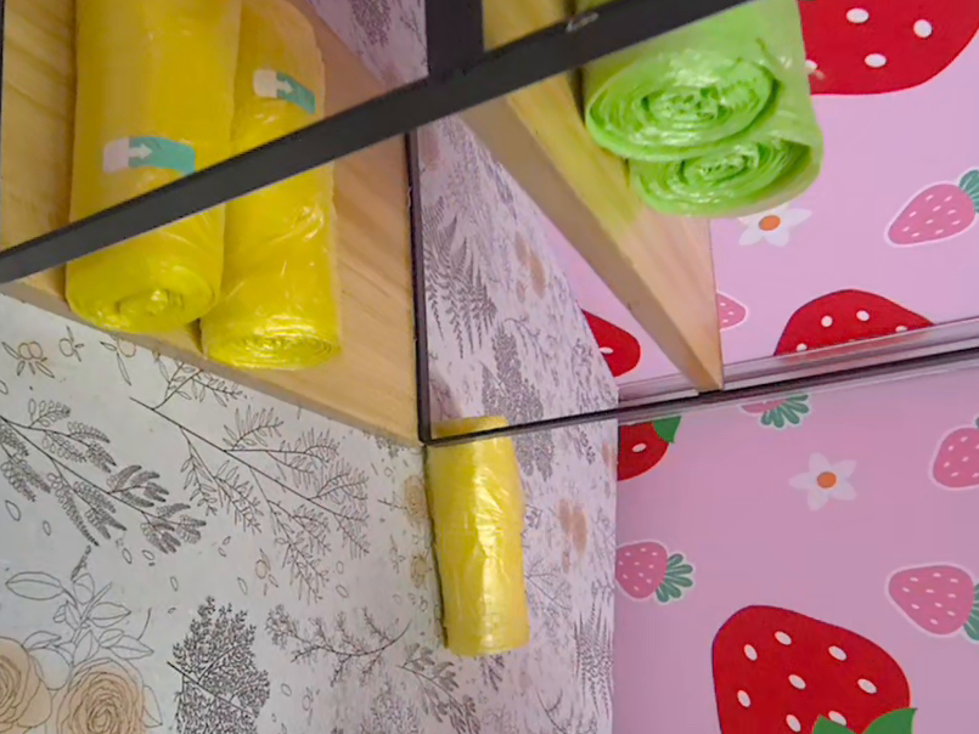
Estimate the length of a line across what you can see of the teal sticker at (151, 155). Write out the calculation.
Real span ≈ 2.8 cm
Edges: (102, 155), (195, 155)
Apparent span = 195 - 102 = 93 px
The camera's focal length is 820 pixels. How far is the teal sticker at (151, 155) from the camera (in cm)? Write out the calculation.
Depth = focal length * real span / apparent span = 820 * 2.8 / 93 = 24.7 cm
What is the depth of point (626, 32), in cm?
14.6
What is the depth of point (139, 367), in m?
0.303
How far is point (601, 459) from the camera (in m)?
0.803
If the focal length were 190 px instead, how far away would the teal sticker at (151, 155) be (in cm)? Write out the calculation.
Depth = focal length * real span / apparent span = 190 * 2.8 / 93 = 5.7 cm
